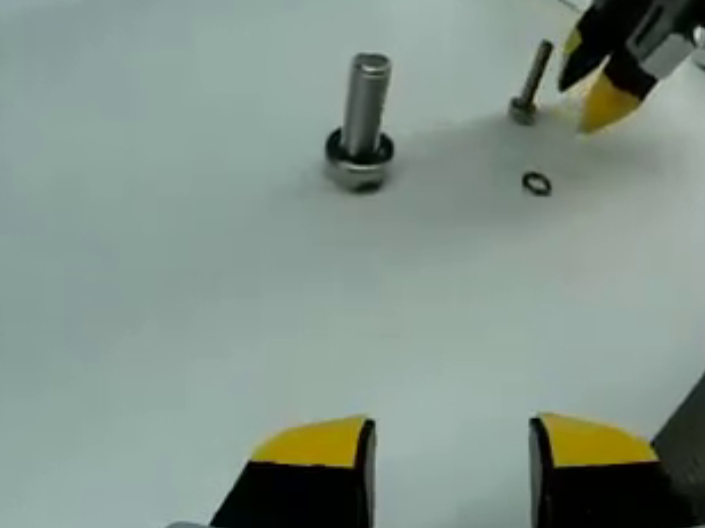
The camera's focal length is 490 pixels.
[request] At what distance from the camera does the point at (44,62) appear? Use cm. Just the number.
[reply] 31
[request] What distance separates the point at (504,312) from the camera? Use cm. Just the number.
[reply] 21
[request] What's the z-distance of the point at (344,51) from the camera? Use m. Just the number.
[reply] 0.35
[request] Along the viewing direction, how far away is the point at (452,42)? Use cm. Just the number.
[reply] 38
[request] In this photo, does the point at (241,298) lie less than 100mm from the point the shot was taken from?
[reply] no
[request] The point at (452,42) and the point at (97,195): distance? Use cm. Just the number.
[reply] 31
